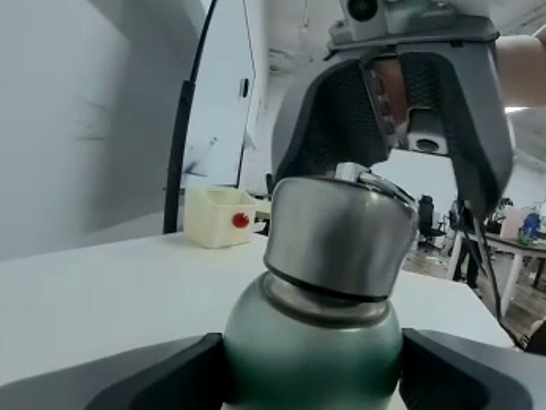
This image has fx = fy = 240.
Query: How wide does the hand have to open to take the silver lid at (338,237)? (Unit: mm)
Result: 49 mm
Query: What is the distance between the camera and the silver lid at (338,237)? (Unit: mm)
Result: 75 mm
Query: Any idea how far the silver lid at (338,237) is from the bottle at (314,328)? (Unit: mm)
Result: 33 mm
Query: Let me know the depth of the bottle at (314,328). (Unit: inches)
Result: 3.0 in
